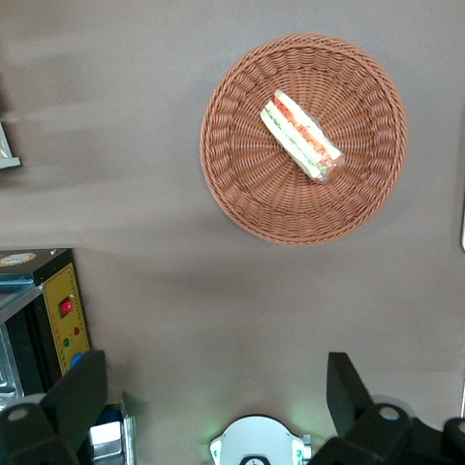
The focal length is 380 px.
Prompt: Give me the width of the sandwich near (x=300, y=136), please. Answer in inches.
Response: 1.9 inches

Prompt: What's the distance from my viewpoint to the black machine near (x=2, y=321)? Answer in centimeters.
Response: 46.5 centimeters

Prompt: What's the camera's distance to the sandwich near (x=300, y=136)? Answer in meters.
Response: 0.491 meters

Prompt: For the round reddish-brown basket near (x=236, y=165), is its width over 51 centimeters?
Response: no

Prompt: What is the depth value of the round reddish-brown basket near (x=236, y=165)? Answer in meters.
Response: 0.590 meters

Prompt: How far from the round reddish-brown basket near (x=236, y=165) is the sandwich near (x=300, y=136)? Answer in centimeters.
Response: 13.3 centimeters

